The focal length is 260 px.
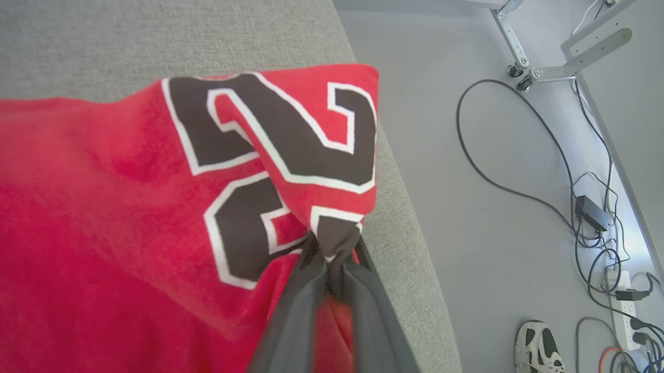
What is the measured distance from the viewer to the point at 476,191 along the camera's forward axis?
1.955ft

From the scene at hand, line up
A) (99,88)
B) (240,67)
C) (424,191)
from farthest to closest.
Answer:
(424,191), (240,67), (99,88)

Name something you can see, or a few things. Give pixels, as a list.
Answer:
- jersey [129,207]

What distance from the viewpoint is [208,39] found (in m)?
0.178

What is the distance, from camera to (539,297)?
583 mm

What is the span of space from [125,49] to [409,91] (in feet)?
1.855

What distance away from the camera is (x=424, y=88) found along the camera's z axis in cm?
62.6

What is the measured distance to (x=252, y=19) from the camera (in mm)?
196

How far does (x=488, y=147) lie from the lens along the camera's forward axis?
0.647 meters

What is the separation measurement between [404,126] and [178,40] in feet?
1.598

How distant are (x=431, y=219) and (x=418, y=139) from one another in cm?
18.0

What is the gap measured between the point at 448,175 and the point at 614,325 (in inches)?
27.00

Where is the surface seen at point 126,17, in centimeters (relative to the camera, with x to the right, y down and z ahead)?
(-13.5, -11.1, 16.3)

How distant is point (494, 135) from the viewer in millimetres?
666

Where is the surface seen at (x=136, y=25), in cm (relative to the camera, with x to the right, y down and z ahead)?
(-12.8, -10.6, 16.3)

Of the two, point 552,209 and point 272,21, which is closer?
point 272,21

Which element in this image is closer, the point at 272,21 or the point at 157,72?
the point at 157,72

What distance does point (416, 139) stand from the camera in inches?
22.71
